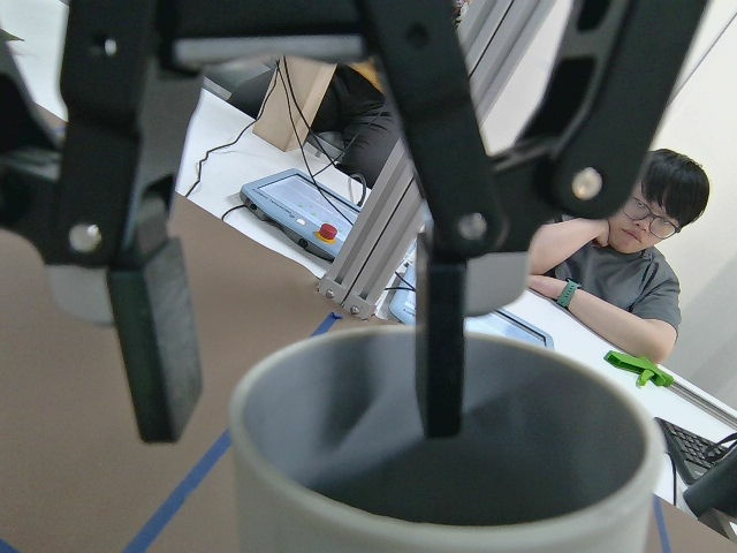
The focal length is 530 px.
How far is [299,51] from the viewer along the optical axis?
0.086 metres

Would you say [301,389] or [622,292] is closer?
[301,389]

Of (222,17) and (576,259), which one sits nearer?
(222,17)

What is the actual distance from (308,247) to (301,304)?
327 mm

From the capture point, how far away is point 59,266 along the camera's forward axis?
98 millimetres

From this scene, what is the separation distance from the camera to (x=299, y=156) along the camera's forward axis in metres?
1.251

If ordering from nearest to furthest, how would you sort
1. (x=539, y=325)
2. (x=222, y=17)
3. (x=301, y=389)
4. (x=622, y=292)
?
1. (x=222, y=17)
2. (x=301, y=389)
3. (x=539, y=325)
4. (x=622, y=292)

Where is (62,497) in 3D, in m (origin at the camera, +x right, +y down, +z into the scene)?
(-0.175, 0.127, 0.302)

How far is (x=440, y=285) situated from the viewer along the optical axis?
9.6cm

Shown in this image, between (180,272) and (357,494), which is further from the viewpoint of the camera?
(357,494)

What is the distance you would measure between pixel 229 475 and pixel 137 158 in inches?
12.66

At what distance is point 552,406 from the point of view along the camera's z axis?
131mm

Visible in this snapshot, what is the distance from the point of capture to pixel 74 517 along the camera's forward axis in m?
0.296

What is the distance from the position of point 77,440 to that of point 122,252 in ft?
0.972

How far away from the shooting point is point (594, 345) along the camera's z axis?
3.725 feet

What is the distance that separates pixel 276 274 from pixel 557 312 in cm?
80.4

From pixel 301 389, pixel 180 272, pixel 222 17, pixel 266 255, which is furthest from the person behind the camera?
pixel 266 255

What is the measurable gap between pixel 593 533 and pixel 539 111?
0.074m

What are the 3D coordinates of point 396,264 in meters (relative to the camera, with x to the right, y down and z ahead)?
(0.028, -0.011, 0.560)

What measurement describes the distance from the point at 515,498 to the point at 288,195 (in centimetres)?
87.5

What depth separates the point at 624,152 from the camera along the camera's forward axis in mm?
89

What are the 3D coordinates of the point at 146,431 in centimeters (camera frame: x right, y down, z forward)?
(-4.6, 3.2, 10.9)

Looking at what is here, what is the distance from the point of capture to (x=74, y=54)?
81 millimetres
